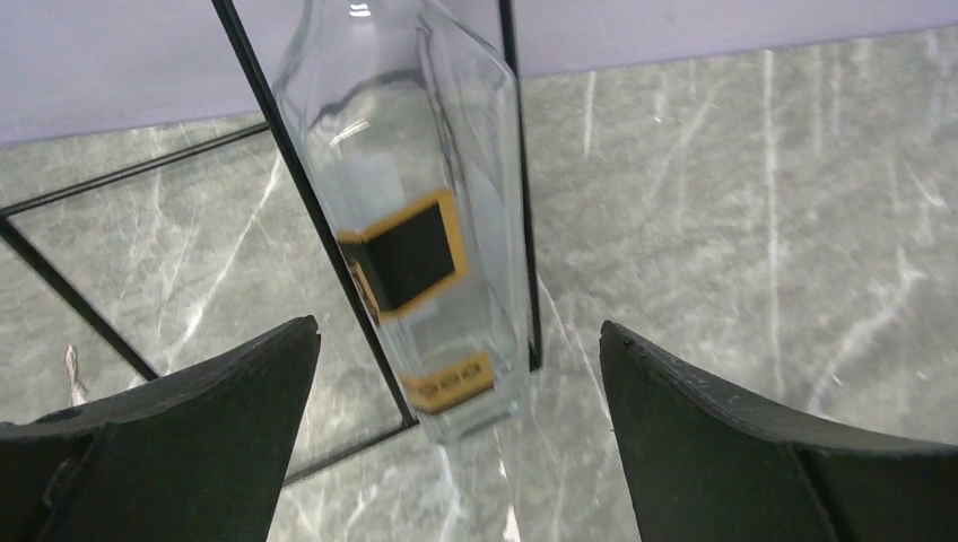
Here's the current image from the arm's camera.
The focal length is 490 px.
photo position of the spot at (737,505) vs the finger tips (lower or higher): Lower.
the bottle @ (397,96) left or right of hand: Left.
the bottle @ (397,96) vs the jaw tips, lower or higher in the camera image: Higher.
